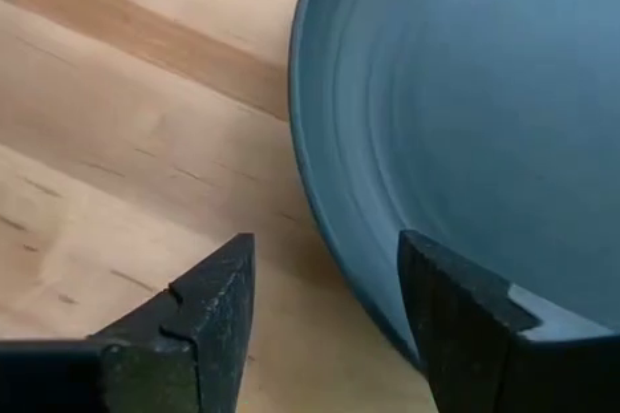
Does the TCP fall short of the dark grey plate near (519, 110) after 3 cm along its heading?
Yes.
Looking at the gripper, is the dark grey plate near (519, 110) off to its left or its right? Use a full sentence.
For alignment with the dark grey plate near (519, 110), the direction of travel is right.
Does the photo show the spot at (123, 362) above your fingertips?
No.
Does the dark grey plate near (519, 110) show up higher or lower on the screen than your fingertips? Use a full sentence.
The dark grey plate near (519, 110) is higher in the picture.
